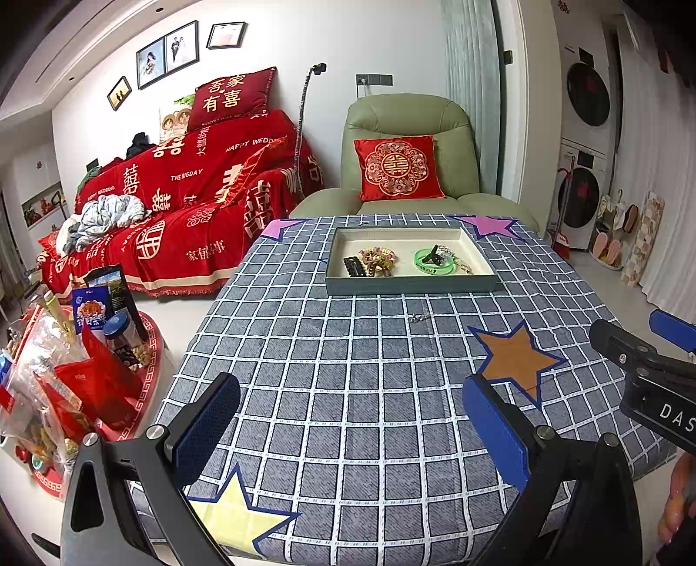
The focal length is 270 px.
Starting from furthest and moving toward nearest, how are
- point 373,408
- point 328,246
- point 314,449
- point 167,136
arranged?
point 167,136, point 328,246, point 373,408, point 314,449

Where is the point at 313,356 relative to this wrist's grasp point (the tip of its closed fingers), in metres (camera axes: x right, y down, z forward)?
(-0.048, 0.040, 0.208)

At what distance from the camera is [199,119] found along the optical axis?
4.476ft

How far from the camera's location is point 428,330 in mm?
364

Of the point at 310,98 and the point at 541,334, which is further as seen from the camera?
the point at 310,98

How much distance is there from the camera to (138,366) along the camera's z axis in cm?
56.3

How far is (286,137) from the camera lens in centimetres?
129.6

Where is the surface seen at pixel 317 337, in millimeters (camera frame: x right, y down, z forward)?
(-47, 54, 369)

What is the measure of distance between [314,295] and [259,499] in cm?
32.1

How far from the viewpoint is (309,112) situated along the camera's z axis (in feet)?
5.195

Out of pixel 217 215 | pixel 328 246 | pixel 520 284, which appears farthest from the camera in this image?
pixel 217 215

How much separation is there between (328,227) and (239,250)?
0.710 meters

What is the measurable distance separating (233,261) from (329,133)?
1179mm

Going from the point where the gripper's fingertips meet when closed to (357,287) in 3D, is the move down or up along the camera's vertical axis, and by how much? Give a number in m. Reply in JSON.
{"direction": "up", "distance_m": 0.052}

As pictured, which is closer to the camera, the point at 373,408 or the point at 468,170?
the point at 373,408

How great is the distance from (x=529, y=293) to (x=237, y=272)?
57.1 cm

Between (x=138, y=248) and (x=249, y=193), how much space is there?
81.9 centimetres

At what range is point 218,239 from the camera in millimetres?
1177

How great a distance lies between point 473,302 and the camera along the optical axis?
405 mm

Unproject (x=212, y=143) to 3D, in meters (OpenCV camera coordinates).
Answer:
(-0.954, -1.055, 1.440)

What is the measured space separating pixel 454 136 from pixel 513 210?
0.648 metres

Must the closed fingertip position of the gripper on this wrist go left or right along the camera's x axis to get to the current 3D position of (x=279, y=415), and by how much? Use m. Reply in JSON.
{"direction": "left", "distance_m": 0.080}

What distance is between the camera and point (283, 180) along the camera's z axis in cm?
106.4

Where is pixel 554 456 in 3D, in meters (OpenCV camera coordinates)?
(0.059, 0.046, 0.051)

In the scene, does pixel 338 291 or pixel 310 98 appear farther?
pixel 310 98

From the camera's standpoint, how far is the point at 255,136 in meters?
1.441

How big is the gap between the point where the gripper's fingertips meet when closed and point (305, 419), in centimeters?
17.5
